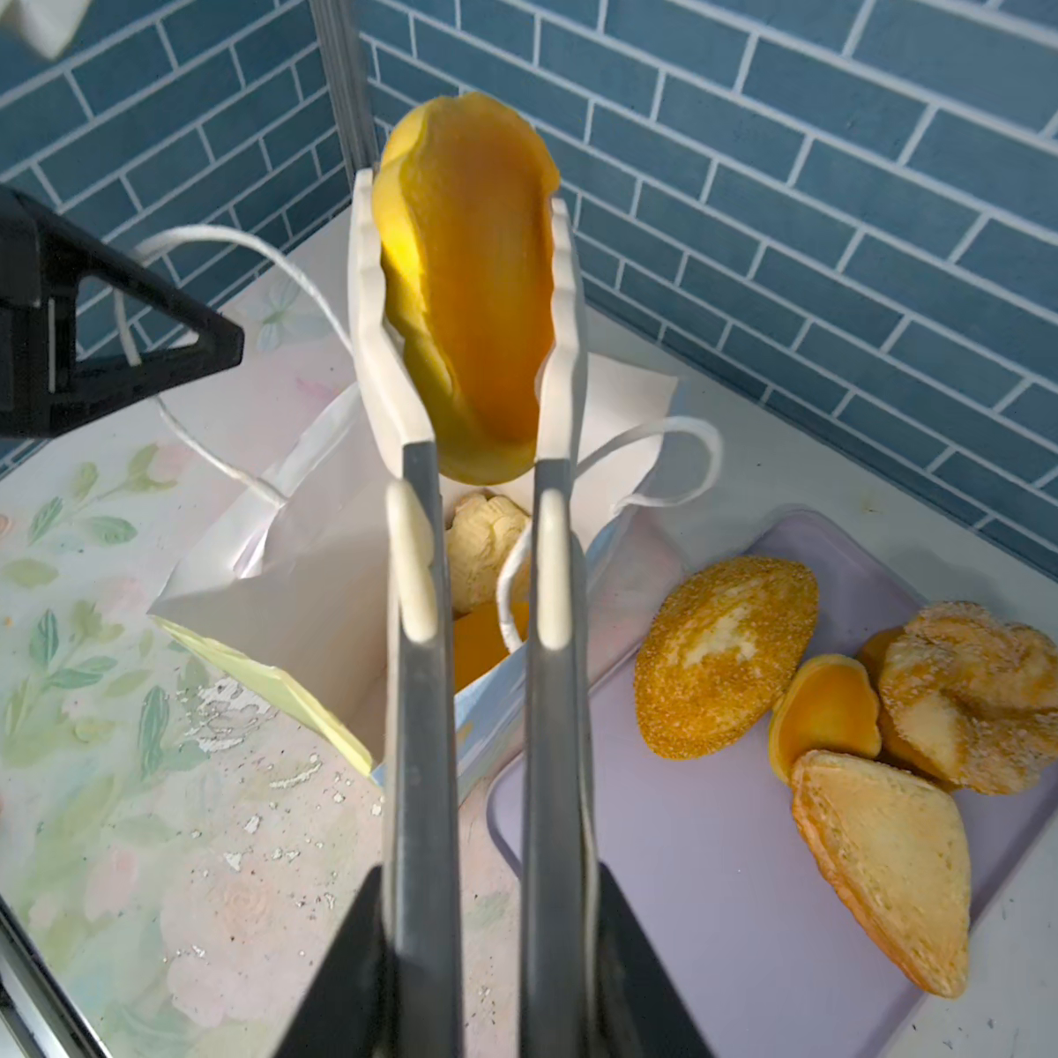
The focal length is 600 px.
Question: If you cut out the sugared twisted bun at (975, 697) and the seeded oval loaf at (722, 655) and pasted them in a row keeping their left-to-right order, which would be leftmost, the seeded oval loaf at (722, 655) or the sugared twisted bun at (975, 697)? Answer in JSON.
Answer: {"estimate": "the seeded oval loaf"}

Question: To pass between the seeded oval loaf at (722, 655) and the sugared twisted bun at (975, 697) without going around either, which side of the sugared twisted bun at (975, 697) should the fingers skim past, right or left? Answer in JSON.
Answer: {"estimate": "left"}

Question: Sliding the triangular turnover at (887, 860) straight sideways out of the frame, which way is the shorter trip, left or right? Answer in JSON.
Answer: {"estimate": "right"}

